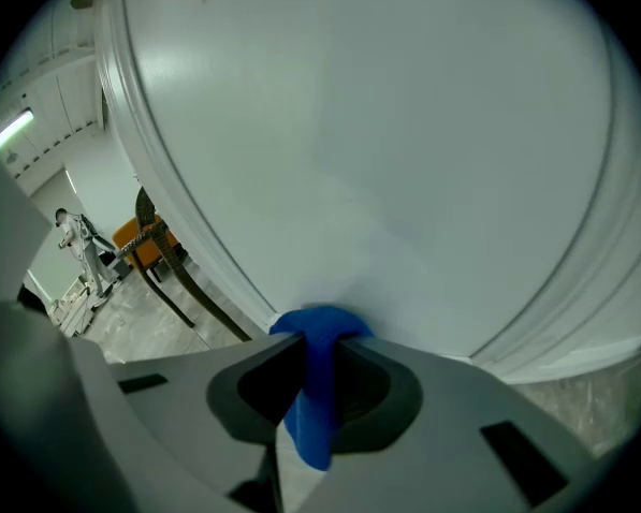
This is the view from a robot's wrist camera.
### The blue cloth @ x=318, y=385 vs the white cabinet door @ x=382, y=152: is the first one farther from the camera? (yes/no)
Yes

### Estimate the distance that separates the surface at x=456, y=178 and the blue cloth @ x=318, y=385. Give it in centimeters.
10.6

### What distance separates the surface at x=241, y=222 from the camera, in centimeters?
8.3

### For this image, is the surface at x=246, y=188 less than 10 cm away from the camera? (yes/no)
Yes

